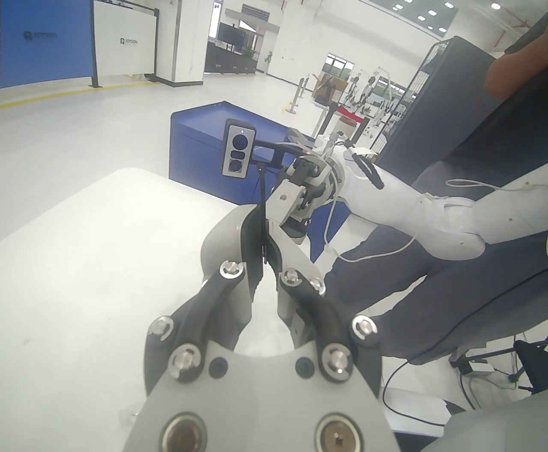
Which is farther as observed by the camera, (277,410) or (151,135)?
(151,135)

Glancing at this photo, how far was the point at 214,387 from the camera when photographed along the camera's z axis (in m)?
0.053

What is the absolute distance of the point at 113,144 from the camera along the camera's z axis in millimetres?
1867

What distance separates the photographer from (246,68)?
5643mm

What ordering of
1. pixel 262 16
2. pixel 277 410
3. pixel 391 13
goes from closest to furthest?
1. pixel 277 410
2. pixel 391 13
3. pixel 262 16

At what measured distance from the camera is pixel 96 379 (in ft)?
0.833

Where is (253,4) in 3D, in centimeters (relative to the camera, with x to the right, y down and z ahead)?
(-33.4, -575.5, 495.0)

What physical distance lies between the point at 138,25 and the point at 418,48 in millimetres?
6094

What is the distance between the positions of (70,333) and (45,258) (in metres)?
0.154

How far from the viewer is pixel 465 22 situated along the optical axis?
3.951 meters

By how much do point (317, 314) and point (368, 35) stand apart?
23.475ft

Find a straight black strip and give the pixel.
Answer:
(263, 200)

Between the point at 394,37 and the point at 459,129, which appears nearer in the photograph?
the point at 459,129

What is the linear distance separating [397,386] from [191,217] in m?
1.344

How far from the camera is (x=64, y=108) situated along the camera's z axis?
2102 millimetres

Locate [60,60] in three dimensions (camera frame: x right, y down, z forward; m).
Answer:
(-2.512, -2.013, 2.198)

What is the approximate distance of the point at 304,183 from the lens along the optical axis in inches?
7.91

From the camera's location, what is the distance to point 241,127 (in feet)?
0.774
